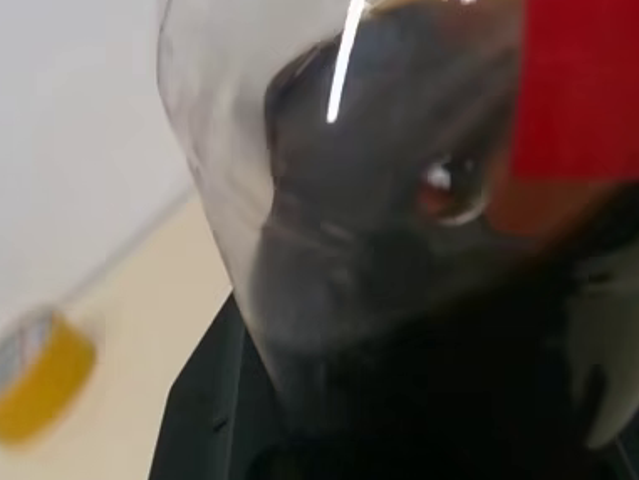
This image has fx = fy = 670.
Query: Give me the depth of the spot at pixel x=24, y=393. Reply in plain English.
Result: Looking through the camera, the spot at pixel x=24, y=393 is about 41.7 cm away.
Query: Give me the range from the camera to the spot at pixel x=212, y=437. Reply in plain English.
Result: The depth of the spot at pixel x=212, y=437 is 6.4 cm.
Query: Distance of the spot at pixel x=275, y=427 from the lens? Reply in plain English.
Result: In camera coordinates, the spot at pixel x=275, y=427 has a depth of 6.5 cm.
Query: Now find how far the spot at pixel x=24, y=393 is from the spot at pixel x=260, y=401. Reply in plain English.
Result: The distance from the spot at pixel x=260, y=401 to the spot at pixel x=24, y=393 is 40.0 cm.
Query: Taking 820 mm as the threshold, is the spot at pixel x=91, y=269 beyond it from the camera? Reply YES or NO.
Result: NO.
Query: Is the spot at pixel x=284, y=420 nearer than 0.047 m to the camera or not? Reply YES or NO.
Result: NO.
